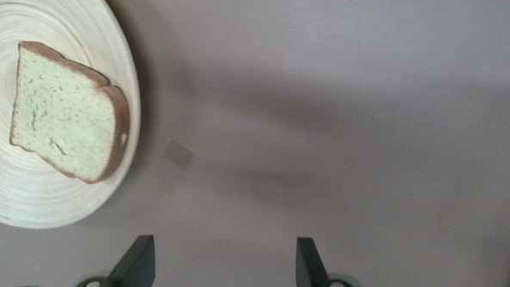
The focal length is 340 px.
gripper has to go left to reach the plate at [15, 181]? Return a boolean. true
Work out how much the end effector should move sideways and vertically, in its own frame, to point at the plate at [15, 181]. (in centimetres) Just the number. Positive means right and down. (-26.1, 2.6)
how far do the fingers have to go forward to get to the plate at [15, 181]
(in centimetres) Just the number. 22.3
